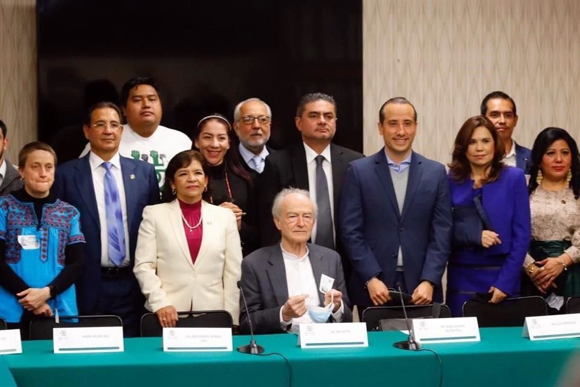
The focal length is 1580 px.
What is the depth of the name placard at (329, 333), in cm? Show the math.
Edges: (298, 336), (367, 335)
Real span across the view ≈ 23.3 cm
Span in pixels = √((367 - 298)² + (336 - 335)²) = 69 px
Distance = focal length · real span / span in pixels = 1580 · 23.3 / 69 = 533.5 cm
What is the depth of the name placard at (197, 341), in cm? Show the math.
Edges: (162, 339), (232, 339)
Real span across the view ≈ 23.3 cm
Span in pixels = 232 - 162 = 70 px
Distance = focal length · real span / span in pixels = 1580 · 23.3 / 70 = 525.9 cm
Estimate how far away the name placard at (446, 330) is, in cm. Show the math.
Edges: (413, 331), (479, 328)
Real span across the view ≈ 22.9 cm
Span in pixels = √((479 - 413)² + (331 - 328)²) = 66 px
Distance = focal length · real span / span in pixels = 1580 · 22.9 / 66 = 548.2 cm
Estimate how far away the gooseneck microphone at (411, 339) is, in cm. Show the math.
Edges: (398, 287), (419, 350)
Real span across the view ≈ 21.9 cm
Span in pixels = √((419 - 398)² + (350 - 287)²) = 66 px
Distance = focal length · real span / span in pixels = 1580 · 21.9 / 66 = 524.3 cm
